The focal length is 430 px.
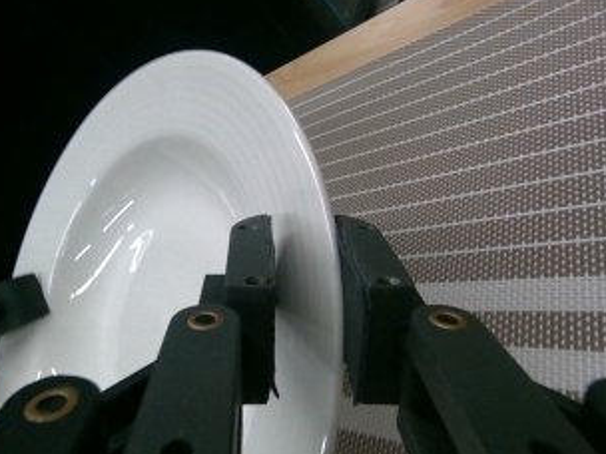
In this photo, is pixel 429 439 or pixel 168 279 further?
pixel 168 279

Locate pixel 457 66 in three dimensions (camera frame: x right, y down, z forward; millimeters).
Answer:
(75, -78, 218)

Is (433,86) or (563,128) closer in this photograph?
(563,128)

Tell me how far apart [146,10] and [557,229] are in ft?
3.924

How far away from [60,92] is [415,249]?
3.469 ft

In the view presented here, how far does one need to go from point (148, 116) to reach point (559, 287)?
15.9 cm

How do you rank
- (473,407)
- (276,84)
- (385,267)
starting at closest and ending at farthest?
(473,407) < (385,267) < (276,84)

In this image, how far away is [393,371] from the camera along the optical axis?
0.076m

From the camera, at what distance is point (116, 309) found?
19.8cm

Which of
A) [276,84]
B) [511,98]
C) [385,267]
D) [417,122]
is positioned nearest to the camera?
[385,267]

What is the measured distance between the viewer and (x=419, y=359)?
0.066 m

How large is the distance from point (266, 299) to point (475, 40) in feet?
0.656

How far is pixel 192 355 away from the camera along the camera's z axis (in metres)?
0.059

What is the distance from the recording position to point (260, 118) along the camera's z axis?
111 mm

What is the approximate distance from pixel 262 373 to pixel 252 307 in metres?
0.012

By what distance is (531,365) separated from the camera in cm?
13.1

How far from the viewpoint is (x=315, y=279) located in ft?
0.287

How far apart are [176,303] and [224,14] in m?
1.251

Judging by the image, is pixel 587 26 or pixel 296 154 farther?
pixel 587 26

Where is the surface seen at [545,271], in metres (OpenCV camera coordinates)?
(0.075, 0.014, 0.142)

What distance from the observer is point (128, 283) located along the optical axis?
0.650 ft

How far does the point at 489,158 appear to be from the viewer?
7.00 inches

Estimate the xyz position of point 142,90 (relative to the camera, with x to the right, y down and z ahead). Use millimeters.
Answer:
(-67, -57, 175)
